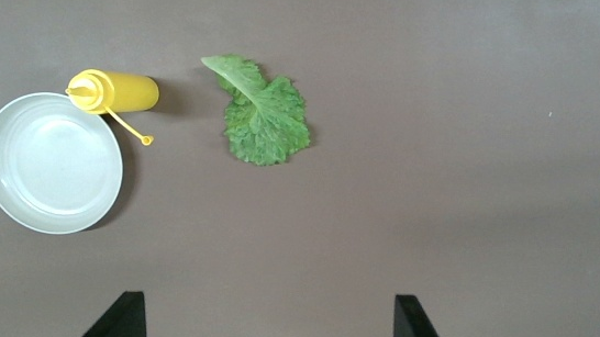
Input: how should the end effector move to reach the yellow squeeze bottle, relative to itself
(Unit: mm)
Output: 199 millimetres to the left / 87 millimetres up / 290 millimetres forward
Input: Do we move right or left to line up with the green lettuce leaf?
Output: Left
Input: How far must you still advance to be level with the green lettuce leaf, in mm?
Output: 413 millimetres
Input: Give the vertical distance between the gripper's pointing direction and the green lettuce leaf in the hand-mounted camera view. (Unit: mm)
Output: 51 millimetres up
